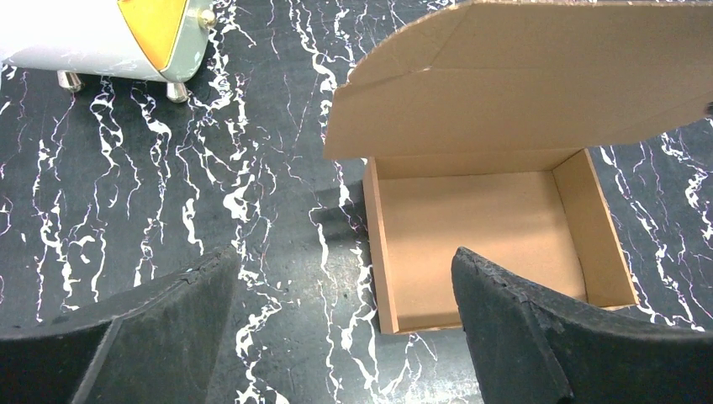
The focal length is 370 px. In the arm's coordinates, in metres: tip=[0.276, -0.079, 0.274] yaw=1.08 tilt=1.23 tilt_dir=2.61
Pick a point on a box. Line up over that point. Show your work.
Box: pixel (509, 83)
Going straight down, the gripper lands at: (317, 304)
Gap right in the picture ≈ 0.109 m
Gap up in the picture ≈ 0.117 m
Picture right, in the arm's axes = (cos(yaw), sin(yaw)) = (cos(1.08), sin(1.08)) = (0.471, 0.882)
Picture up, in the arm's axes = (-sin(yaw), cos(yaw)) = (-0.882, 0.471)
Move = gap right * picture right + gap up * picture up = 0.109 * (0.471, 0.882) + 0.117 * (-0.882, 0.471) = (-0.052, 0.151) m
Goal = tip + move = (0.276, -0.079) + (-0.052, 0.151) = (0.224, 0.072) m
Length of the move = sqrt((-0.052)^2 + 0.151^2) = 0.160 m
Already lined up (within 0.02 m)? 0.160 >= 0.02, so no
